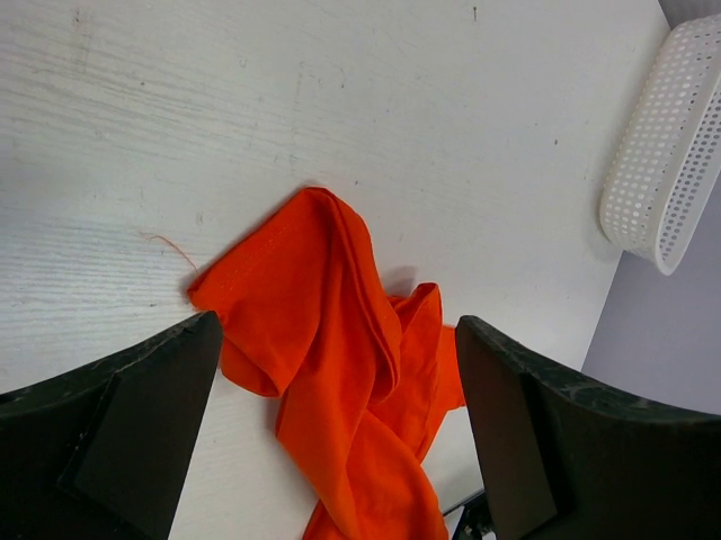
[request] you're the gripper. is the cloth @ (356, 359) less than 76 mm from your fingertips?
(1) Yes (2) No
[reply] (2) No
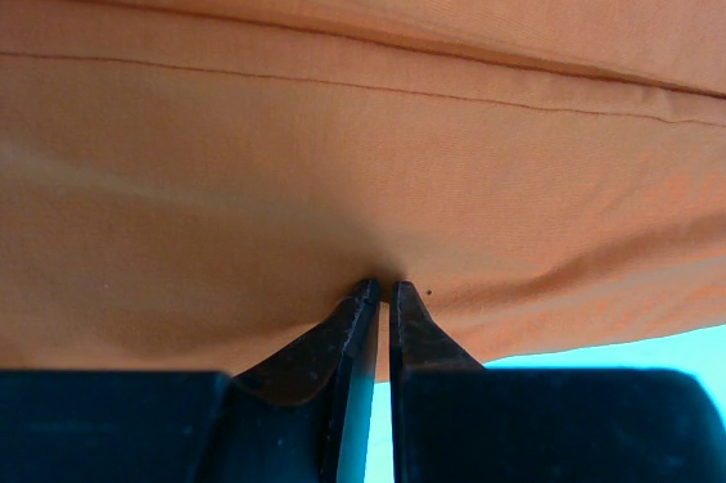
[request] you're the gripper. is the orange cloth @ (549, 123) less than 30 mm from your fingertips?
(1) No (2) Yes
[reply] (1) No
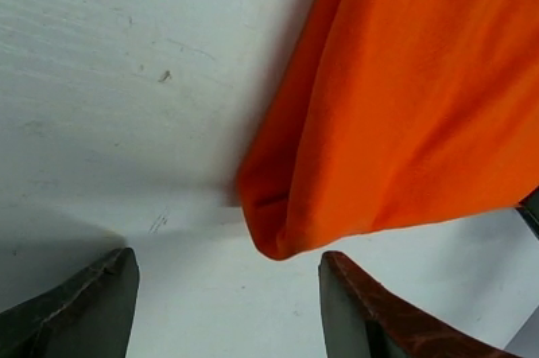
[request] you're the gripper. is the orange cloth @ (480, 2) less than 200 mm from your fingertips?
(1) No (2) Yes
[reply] (2) Yes
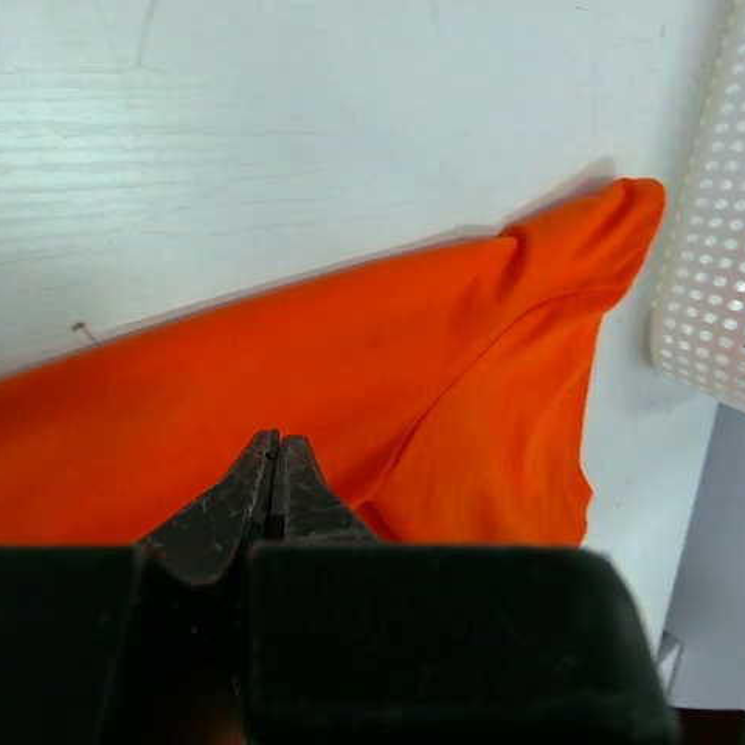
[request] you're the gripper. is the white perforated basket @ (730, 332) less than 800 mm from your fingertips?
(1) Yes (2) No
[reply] (1) Yes
